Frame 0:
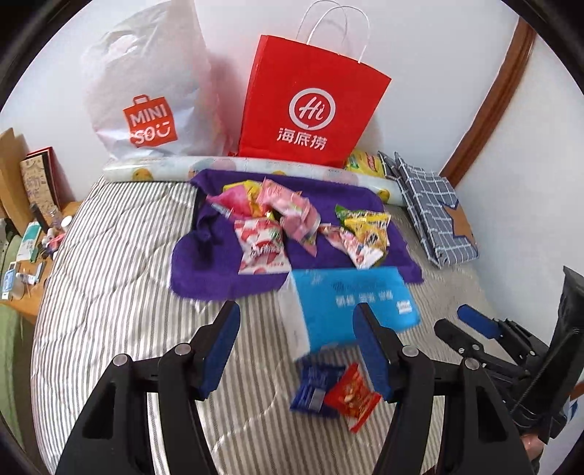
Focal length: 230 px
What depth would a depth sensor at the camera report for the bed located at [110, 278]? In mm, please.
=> 210 mm
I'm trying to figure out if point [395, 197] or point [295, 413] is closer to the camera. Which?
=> point [295, 413]
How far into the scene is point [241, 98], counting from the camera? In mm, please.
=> 393 mm
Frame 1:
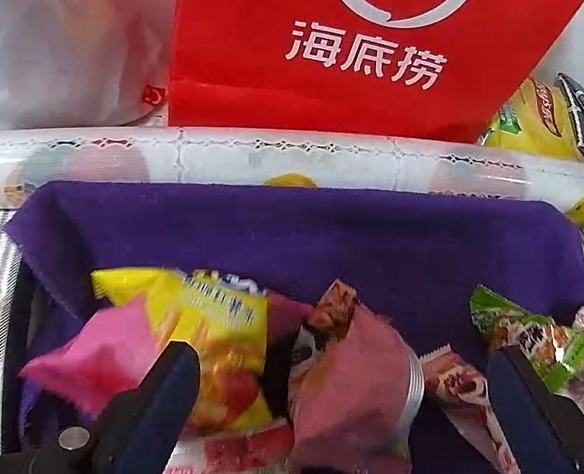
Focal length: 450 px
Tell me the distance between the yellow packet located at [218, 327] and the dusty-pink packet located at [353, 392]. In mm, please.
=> 53 mm
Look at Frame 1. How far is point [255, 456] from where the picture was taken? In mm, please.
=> 145 mm
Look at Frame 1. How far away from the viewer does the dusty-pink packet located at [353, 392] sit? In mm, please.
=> 152 mm
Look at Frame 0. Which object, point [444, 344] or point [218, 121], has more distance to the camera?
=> point [218, 121]
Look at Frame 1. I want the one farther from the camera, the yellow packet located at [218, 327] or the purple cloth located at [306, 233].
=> the purple cloth
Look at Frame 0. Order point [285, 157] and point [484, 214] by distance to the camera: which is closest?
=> point [285, 157]
